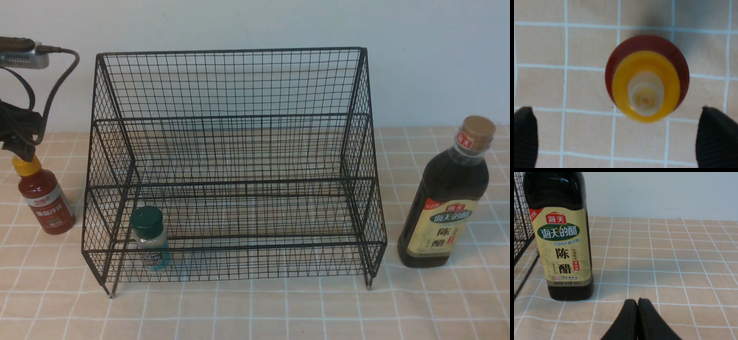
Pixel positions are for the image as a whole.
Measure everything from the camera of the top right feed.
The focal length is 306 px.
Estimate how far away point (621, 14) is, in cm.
27.8
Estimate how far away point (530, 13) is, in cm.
28.9
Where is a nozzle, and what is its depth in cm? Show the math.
Location: (646, 86)
Endpoints: (645, 72), (646, 116)
Apparent size = sqrt((646 - 645)**2 + (116 - 72)**2) = 44 px
Physical size ~ 1.9 cm
Depth = focal length * physical size / apparent size = 306 * 1.9 / 44 = 13.2 cm
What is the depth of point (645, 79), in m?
0.133
